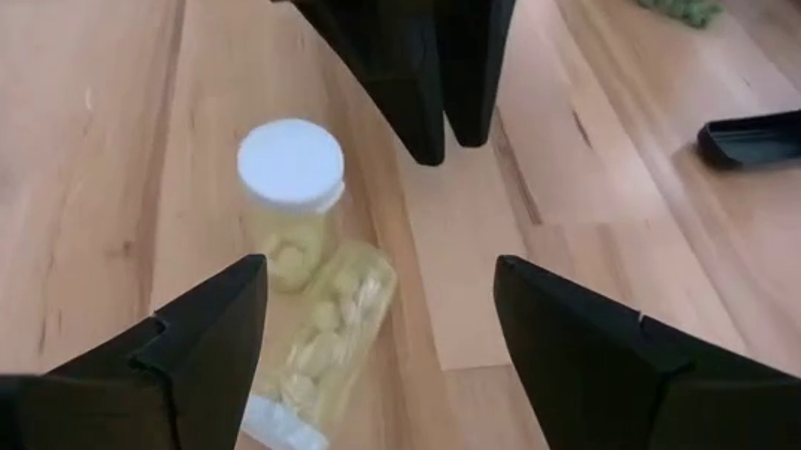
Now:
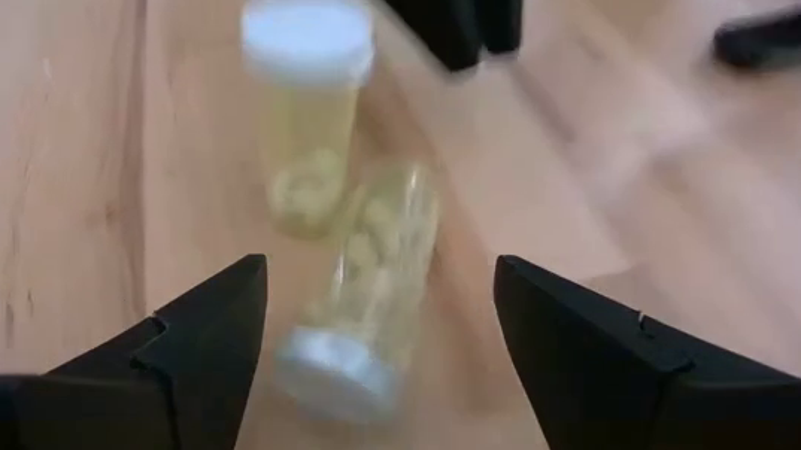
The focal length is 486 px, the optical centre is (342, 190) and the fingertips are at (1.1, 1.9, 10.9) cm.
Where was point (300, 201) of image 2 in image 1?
[283, 263]
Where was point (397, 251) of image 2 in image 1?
[354, 319]
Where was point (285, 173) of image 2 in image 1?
[274, 236]
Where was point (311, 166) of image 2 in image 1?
[295, 234]
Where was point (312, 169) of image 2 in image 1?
[296, 237]
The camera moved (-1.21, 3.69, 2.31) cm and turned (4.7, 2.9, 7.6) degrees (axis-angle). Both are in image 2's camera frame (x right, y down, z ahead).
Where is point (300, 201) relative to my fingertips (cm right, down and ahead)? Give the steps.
In image 1: (283, 263)
Lens distortion: small
With the camera's turn undone = (283, 263) rotated by (-4.7, -2.9, -7.6) degrees = (270, 314)
Shift in y = 314 - 201 = 113 px
Pixels from centre = 314 - 190 = 124 px
Depth = (focal length * move down - pixels from centre * move ahead) / shift = (486 * 3.69 - 124 * 2.31) / 113 = (1793.34 - 286.44) / 113 = 1506.9 / 113 = 13.3 cm
Right of the camera = (x - centre x) * depth / focal length = (300 - 342) * 13.3 / 486 = -1.1 cm
Down from the camera = (y - centre y) * depth / focal length = (201 - 190) * 13.3 / 486 = 0.3 cm
From the fingertips = (right, down, depth) - fingertips = (-1.1, 0.3, 13.3) - (1.1, 1.9, 10.9) = (-2.2, -1.6, 2.4) cm
Between the fingers? no
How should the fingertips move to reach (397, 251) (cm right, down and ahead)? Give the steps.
In image 1: (354, 319)
Lens distortion: small
With the camera's turn undone = (354, 319) rotated by (-4.7, -2.9, -7.6) degrees = (350, 361)
Shift in y = 361 - 251 = 110 px
Pixels from centre = 361 - 190 = 171 px
Depth = (focal length * move down - pixels from centre * move ahead) / shift = (486 * 3.69 - 171 * 2.31) / 110 = (1793.34 - 395.01) / 110 = 1398.33 / 110 = 12.7 cm
Right of the camera = (x - centre x) * depth / focal length = (397 - 342) * 12.7 / 486 = 1.4 cm
Down from the camera = (y - centre y) * depth / focal length = (251 - 190) * 12.7 / 486 = 1.6 cm
From the fingertips = (right, down, depth) - fingertips = (1.4, 1.6, 12.7) - (1.1, 1.9, 10.9) = (0.3, -0.3, 1.8) cm
Between the fingers? no
